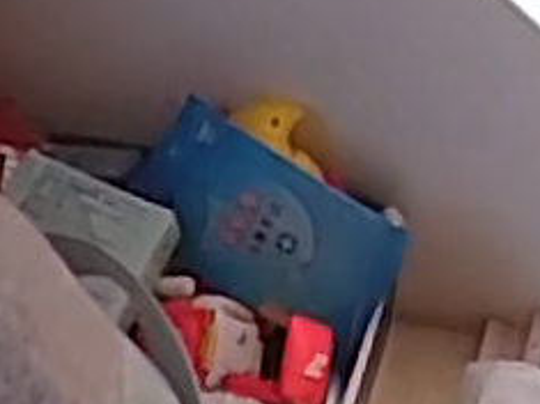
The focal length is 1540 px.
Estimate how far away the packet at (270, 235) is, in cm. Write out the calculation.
Opposite edges: (148, 150), (385, 303)
Real span ≈ 12.4 cm
Apparent span = √((385 − 148)² + (303 − 150)²) = 282 px
Depth = focal length × real span / apparent span = 1540 × 12.4 / 282 = 67.7 cm
